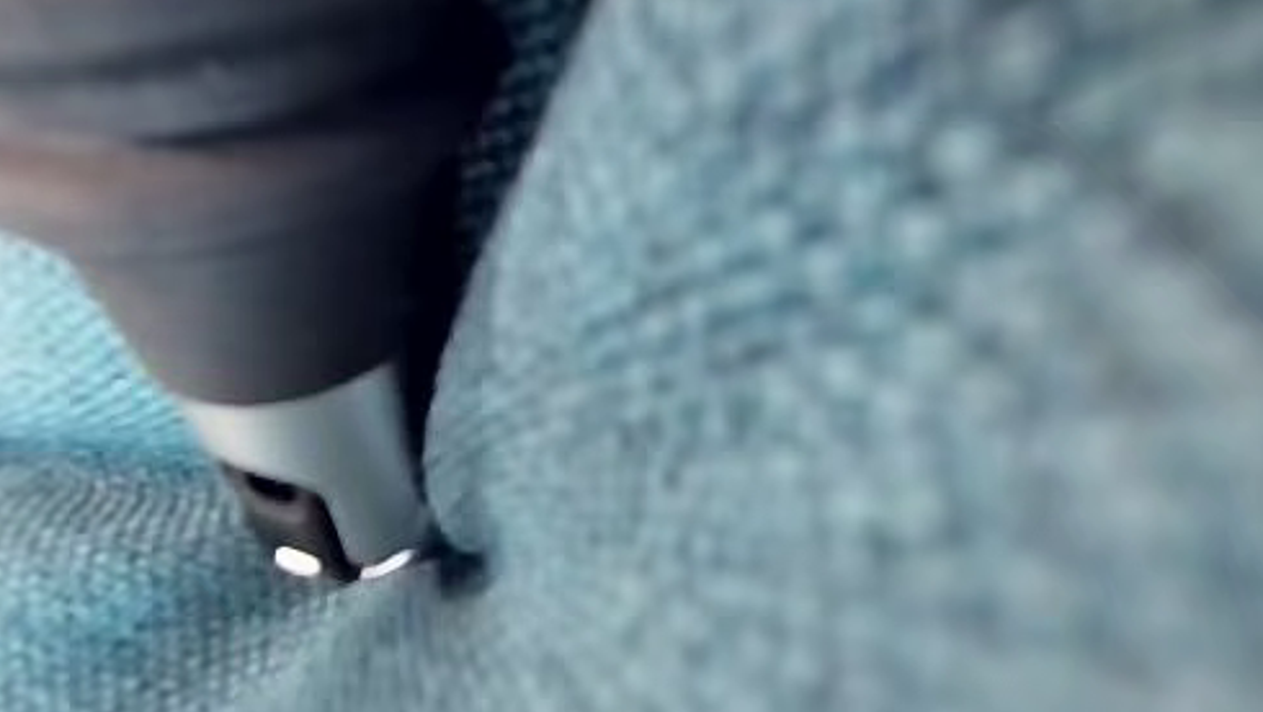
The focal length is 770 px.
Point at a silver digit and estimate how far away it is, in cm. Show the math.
Position in the image: (320, 491)
Opposite edges: (242, 500), (411, 453)
Size in the image = √((411 - 242)² + (500 - 453)²) = 175 px
Real size ≈ 1.9 cm
Distance from the camera = focal length × real size / size in the image = 770 × 1.9 / 175 = 8.4 cm
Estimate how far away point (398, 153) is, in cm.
6.2
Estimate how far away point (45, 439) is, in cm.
9.8
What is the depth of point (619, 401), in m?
0.063
